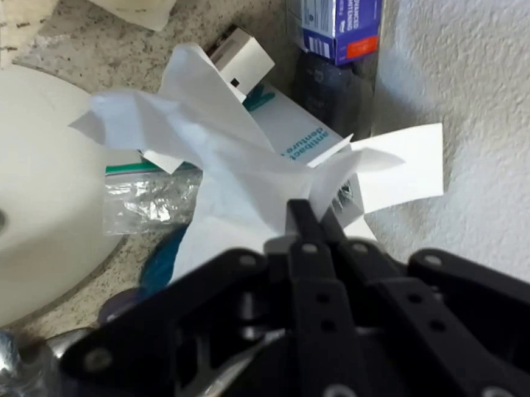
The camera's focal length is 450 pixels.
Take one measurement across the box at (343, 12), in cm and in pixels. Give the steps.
Real size ≈ 8.9 cm
Edges: (288, 12), (381, 12)
Apparent size = 381 - 288 = 93 px
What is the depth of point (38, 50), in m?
0.372
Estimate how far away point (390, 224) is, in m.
0.536
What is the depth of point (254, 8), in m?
0.444
